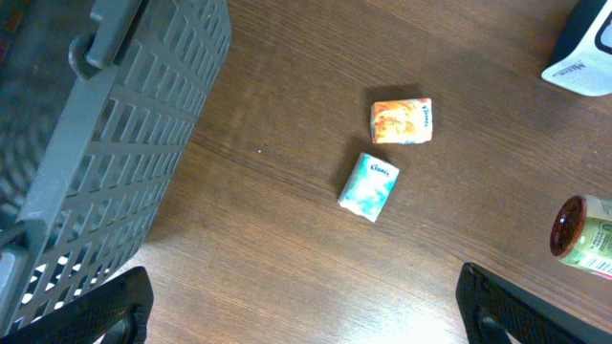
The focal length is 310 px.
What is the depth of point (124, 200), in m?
0.28
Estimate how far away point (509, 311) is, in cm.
7.1
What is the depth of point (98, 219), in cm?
23.9
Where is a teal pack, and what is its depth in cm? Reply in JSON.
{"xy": [370, 182], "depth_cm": 39.2}
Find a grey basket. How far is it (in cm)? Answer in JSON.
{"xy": [88, 206], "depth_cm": 21.3}
